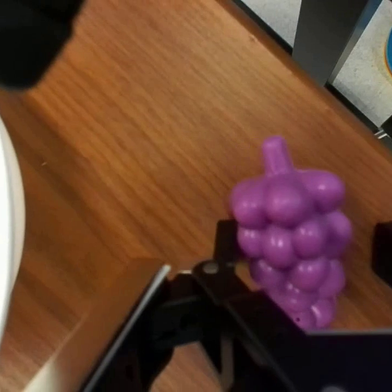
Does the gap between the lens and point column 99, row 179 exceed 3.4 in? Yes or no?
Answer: yes
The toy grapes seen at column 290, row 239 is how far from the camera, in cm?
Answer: 13.8
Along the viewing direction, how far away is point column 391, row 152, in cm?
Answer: 16.2
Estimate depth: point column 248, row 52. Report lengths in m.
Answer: 0.170
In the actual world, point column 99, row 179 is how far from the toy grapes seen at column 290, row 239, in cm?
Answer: 9.2
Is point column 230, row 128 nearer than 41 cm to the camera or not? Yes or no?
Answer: yes
